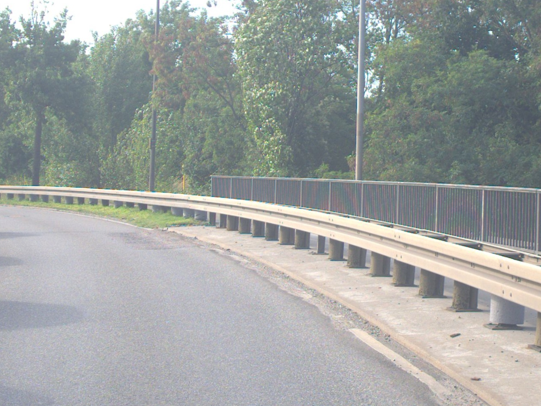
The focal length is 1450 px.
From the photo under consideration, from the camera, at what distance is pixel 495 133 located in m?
31.2

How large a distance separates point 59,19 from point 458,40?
28254 millimetres

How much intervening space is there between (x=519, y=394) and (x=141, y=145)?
5843cm

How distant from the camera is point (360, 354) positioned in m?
11.0

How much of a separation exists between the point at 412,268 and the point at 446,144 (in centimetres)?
1571

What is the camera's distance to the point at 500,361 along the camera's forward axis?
10.1 metres

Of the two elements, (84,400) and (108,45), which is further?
(108,45)

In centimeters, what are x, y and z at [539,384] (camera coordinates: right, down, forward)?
(170, 114, 919)

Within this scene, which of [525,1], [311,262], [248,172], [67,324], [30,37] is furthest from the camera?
[30,37]

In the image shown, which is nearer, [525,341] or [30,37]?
[525,341]

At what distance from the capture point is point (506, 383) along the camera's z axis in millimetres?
9166

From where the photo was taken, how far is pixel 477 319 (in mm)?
12487

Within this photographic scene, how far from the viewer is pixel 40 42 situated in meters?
56.2

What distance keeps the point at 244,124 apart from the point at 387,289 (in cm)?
3160

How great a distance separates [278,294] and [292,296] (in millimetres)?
366

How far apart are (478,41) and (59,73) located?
23.7m

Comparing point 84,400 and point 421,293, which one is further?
point 421,293

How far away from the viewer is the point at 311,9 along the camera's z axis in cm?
3866

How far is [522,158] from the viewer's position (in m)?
30.4

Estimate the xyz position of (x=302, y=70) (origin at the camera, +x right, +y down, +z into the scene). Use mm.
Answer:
(856, -3550, 39061)

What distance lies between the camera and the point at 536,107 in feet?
122

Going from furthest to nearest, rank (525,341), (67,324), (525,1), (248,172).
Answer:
1. (248,172)
2. (525,1)
3. (67,324)
4. (525,341)

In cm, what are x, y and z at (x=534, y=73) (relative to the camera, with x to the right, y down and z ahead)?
(621, -303, 3419)
